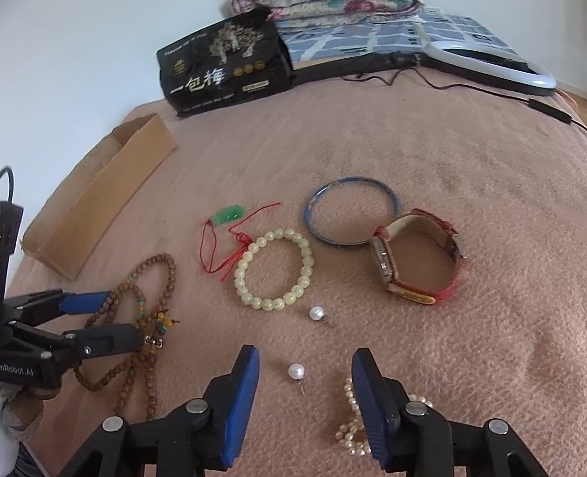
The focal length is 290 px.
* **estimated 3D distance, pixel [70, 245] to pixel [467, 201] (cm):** 40.2
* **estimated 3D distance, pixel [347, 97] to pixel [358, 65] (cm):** 10.7
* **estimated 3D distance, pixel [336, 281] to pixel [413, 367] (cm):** 7.2
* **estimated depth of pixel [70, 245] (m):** 0.264
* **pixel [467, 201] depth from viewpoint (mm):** 187
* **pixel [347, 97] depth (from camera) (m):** 0.350
